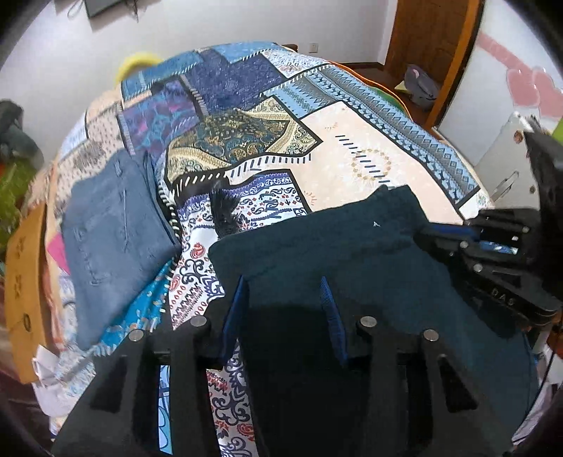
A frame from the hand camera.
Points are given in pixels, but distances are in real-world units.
Q1. Please estimate how far the spot at pixel (442, 201) lies from the spot at pixel (359, 184). Round it.
A1. 11 cm

Q2. The spot at pixel (245, 402) from the spot at pixel (429, 205), distance? Round it.
A2. 27 cm

Q3. distance from camera to the spot at pixel (429, 205)? Round it.
A3. 22 cm

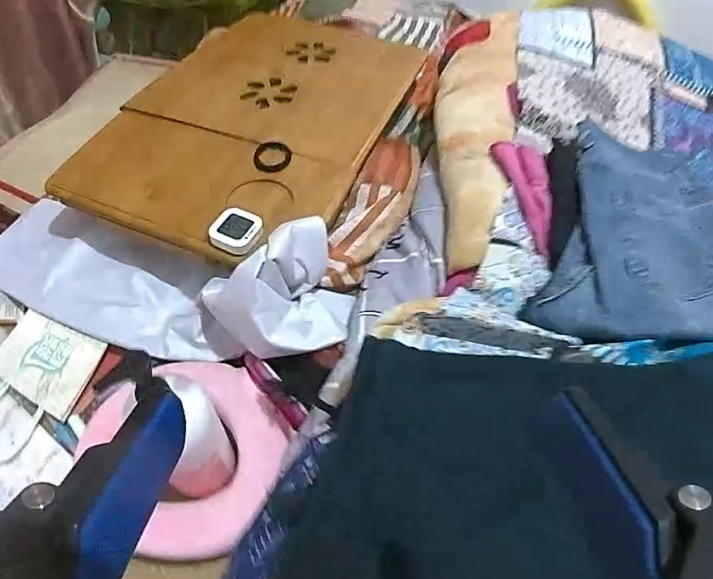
Q4. Please estimate how far the spot at pixel (491, 452) lies from the spot at pixel (428, 309). Round it.
A4. 13 cm

Q5. The spot at pixel (340, 567) from the spot at pixel (595, 47), distance? Round it.
A5. 78 cm

Q6. distance from camera to the spot at pixel (48, 27)? Round it.
A6. 108 cm

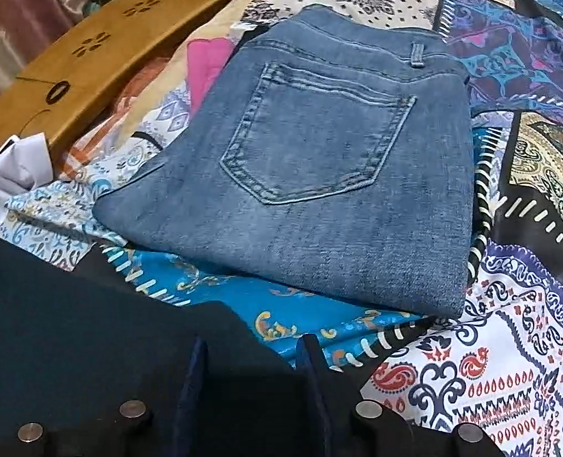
Q7. Please estimate how far the spot at pixel (337, 351) lies from the spot at pixel (141, 404). Round it.
A7. 8 cm

Q8. The spot at pixel (245, 74) from the spot at pixel (180, 48), distance? Round it.
A8. 19 cm

Q9. distance from camera to the spot at pixel (380, 224)? Round it.
A9. 15 cm

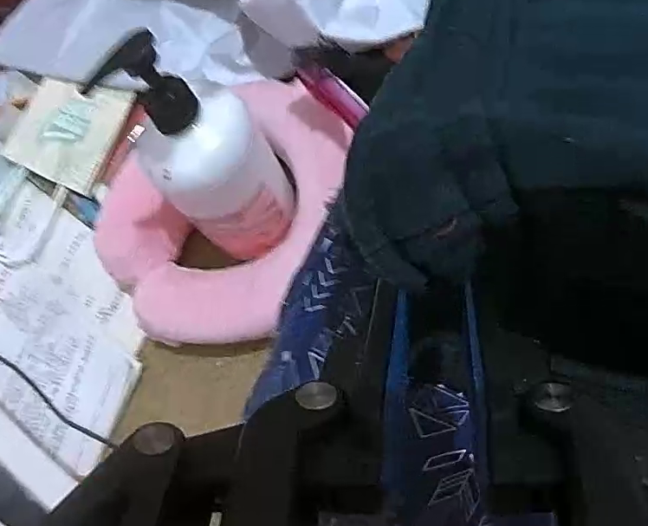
Q10. Please estimate how far the spot at pixel (507, 463) lies from the spot at pixel (171, 448). Round it.
A10. 5 cm

Q11. The spot at pixel (37, 381) from the spot at pixel (195, 477), distance? Round it.
A11. 38 cm

Q12. distance from camera to the spot at pixel (57, 421)? Round it.
A12. 37 cm

